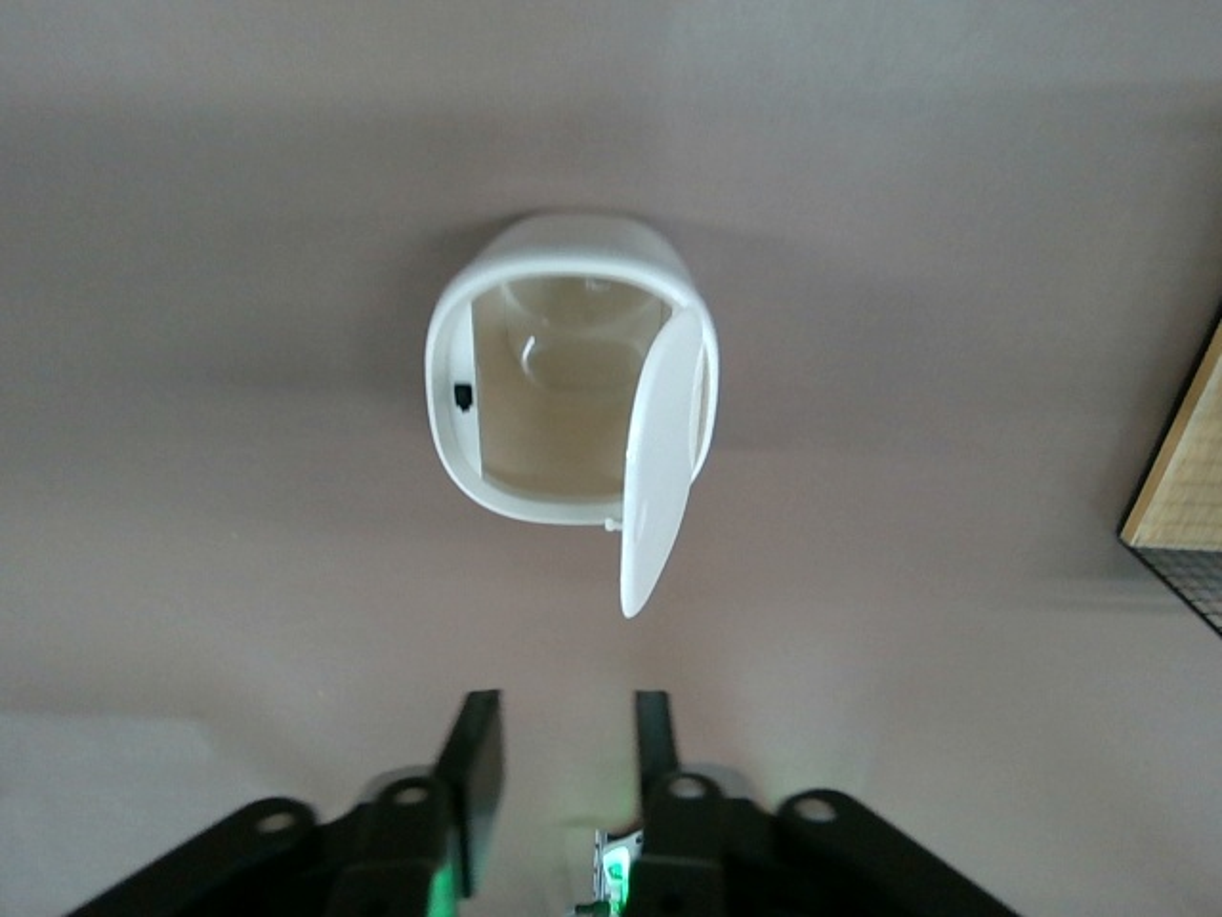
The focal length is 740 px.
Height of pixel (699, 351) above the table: 13.6 cm
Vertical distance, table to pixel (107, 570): 0.0 cm
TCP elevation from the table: 33.3 cm
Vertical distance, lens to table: 44.4 cm
